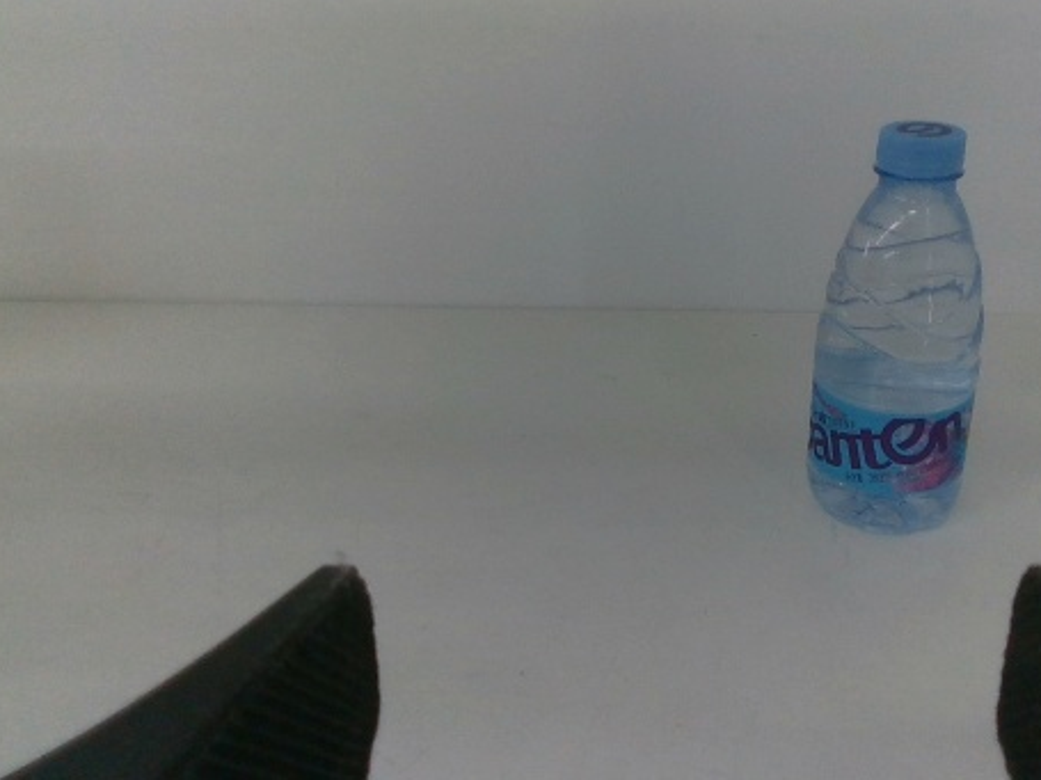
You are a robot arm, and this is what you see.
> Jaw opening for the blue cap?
1.2 inches
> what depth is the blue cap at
14.9 inches
